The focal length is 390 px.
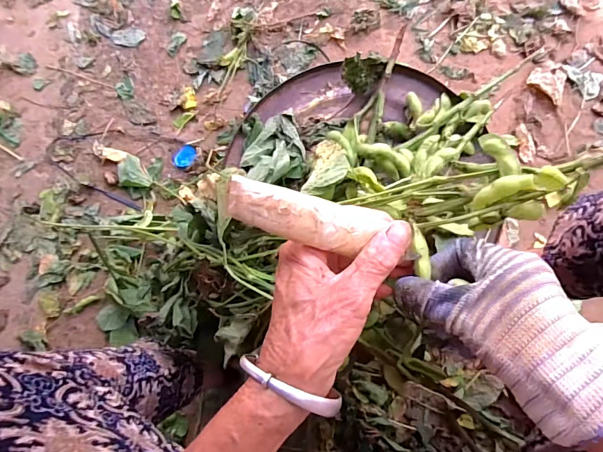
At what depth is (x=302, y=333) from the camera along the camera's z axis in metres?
0.20

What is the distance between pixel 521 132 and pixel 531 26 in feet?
0.69

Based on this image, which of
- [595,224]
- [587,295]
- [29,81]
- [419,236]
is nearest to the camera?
[419,236]

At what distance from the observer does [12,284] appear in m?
0.77

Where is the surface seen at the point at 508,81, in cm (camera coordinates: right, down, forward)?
(38.0, -26.5, 71.5)

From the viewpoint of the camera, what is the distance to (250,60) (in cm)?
77.3

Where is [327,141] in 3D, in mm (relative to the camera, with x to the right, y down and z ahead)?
(26, -83, 381)

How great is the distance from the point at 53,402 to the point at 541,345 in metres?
0.32

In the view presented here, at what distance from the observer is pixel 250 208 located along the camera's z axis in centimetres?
20.7

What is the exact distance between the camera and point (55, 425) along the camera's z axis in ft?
0.87

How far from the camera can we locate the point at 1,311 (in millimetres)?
752

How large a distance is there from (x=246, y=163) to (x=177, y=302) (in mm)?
170

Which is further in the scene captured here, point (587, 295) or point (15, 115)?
point (15, 115)

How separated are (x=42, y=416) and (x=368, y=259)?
0.24 metres

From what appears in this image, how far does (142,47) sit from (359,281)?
2.667 feet

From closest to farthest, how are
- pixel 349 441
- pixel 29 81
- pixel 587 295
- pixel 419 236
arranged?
pixel 419 236, pixel 587 295, pixel 349 441, pixel 29 81

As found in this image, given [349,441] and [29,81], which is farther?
[29,81]

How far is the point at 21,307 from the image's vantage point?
2.501ft

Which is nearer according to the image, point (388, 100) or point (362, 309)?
point (362, 309)

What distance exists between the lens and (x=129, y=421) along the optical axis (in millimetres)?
320

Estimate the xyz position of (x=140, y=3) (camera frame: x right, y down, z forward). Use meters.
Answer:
(-0.346, -0.480, 0.833)

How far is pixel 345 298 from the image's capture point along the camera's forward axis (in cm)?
21.2

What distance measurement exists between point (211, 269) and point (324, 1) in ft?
2.17
